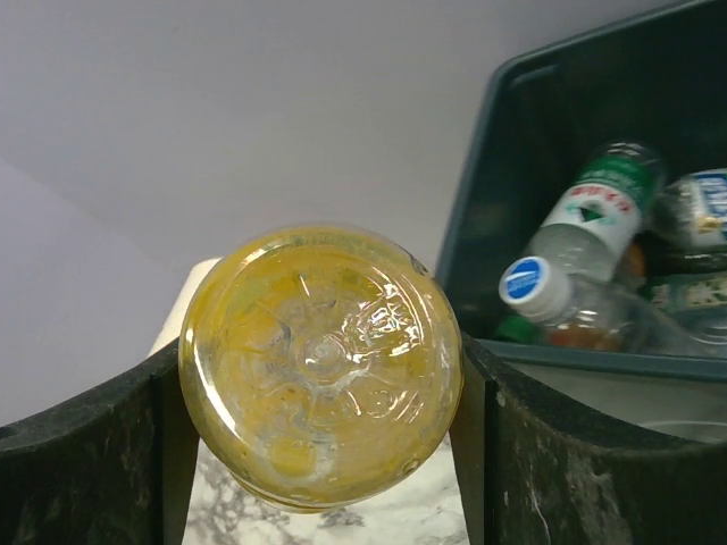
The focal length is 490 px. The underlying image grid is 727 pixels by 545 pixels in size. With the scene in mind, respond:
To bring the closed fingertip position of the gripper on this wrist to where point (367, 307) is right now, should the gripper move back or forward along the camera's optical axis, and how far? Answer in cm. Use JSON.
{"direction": "back", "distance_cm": 3.4}

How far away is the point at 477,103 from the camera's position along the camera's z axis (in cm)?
46.3

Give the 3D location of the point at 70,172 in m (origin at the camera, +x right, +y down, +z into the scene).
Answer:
(-0.493, -0.170, 0.809)

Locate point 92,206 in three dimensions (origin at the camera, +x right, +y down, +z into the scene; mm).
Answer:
(-504, -124, 896)

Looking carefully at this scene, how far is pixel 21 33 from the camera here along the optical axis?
1.801 ft

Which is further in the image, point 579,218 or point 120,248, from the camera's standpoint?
point 120,248

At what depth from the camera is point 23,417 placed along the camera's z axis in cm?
82.3

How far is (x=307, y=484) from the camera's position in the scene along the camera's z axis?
3.90 inches

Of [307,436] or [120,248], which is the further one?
[120,248]

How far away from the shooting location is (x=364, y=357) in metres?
0.11

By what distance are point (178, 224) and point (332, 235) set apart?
810 mm

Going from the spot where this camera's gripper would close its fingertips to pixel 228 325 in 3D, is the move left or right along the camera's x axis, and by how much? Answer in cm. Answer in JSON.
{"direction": "left", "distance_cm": 1.8}

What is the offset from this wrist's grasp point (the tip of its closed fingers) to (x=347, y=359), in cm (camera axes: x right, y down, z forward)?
(0.8, 0.0, -4.0)

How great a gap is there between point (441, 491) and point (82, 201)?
31.23 inches

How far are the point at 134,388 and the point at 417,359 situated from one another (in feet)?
0.19

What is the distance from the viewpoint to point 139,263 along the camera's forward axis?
3.330 feet

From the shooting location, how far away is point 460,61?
430 mm

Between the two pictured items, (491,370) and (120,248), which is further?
(120,248)

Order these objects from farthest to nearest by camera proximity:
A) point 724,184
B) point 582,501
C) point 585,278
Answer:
point 724,184 > point 585,278 > point 582,501

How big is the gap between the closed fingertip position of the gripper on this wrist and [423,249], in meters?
0.56

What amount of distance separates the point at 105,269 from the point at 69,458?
101.0cm

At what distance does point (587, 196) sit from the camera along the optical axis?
385 millimetres

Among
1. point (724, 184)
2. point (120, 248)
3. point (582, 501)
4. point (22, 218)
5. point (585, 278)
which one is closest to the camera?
point (582, 501)

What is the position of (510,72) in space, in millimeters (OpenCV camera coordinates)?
(119, -163, 402)

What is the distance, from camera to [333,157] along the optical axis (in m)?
0.59

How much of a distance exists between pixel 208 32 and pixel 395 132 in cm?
21.1

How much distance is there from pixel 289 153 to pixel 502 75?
0.29m
